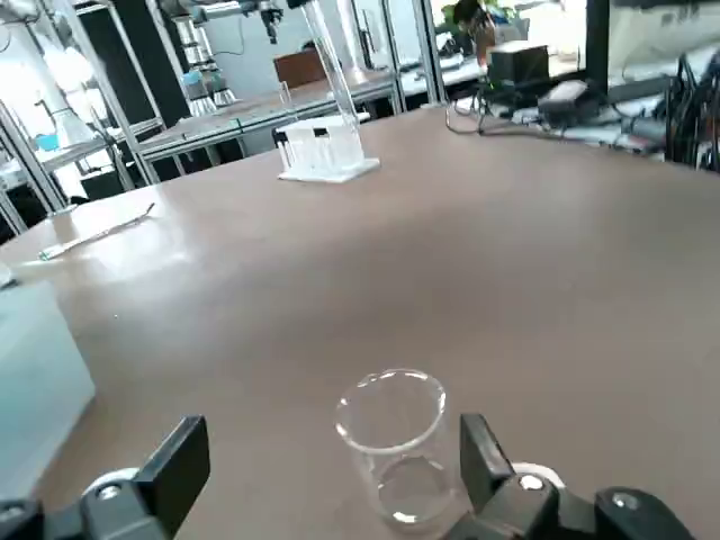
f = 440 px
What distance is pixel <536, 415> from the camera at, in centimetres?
24.3 centimetres
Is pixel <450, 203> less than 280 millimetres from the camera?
nope
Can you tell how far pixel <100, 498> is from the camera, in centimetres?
9.5 centimetres
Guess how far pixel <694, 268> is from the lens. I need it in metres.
0.324 metres
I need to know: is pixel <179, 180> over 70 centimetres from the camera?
yep
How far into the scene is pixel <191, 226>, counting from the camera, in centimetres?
77.0 centimetres
